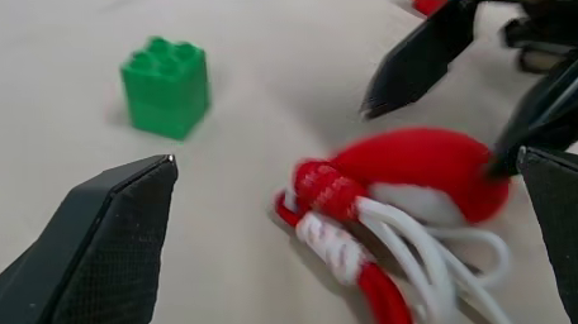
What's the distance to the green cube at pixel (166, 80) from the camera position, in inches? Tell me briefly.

The camera sees the green cube at pixel (166, 80) at a depth of 9.1 in.

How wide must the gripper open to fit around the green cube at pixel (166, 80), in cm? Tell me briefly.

The real width of the green cube at pixel (166, 80) is roughly 4.1 cm.

